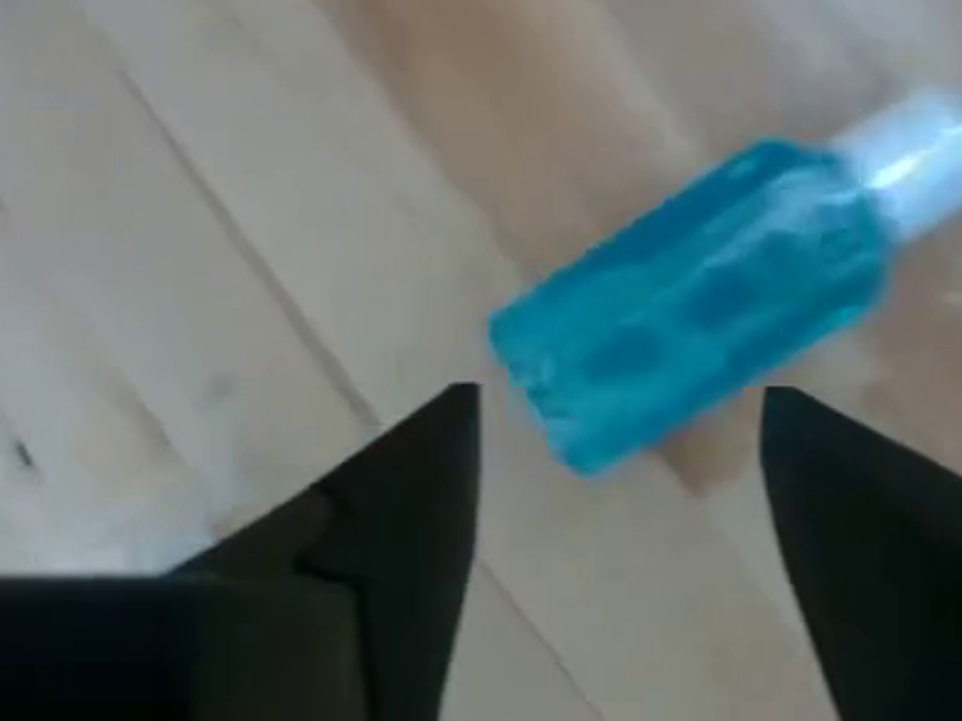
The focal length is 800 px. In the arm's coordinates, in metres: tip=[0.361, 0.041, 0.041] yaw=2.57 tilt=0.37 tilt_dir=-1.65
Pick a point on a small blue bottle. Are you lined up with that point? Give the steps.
Small blue bottle: at (739, 274)
Spot straight below the gripper: (643, 382)
Gap right in the image ≈ 0.016 m
Gap up in the image ≈ 0.020 m
Image right, in the arm's axes = (cos(yaw), sin(yaw)) = (cos(2.57), sin(2.57)) = (-0.841, 0.541)
Image up, in the arm's axes = (-sin(yaw), cos(yaw)) = (-0.541, -0.841)
Move = gap right × image right + gap up × image up = 0.016 × (-0.841, 0.541) + 0.020 × (-0.541, -0.841) = (-0.024, -0.008) m
Target = tip + move = (0.361, 0.041) + (-0.024, -0.008) = (0.337, 0.033) m
Distance to move = √((-0.024)² + (-0.008)²) = 0.025 m
Lined up (within 0.02 m)? 0.025 ≥ 0.02, so no
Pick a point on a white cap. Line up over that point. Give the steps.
White cap: at (921, 153)
Spot straight below the gripper: (643, 382)
Gap right in the image ≈ 0.049 m
Gap up in the image ≈ 0.041 m
Image right, in the arm's axes = (cos(yaw), sin(yaw)) = (cos(2.57), sin(2.57)) = (-0.841, 0.541)
Image up, in the arm's axes = (-sin(yaw), cos(yaw)) = (-0.541, -0.841)
Move = gap right × image right + gap up × image up = 0.049 × (-0.841, 0.541) + 0.041 × (-0.541, -0.841) = (-0.063, -0.008) m
Target = tip + move = (0.361, 0.041) + (-0.063, -0.008) = (0.298, 0.033) m
Distance to move = √((-0.063)² + (-0.008)²) = 0.064 m
Lined up before the move (within 0.02 m)? 0.064 ≥ 0.02, so no
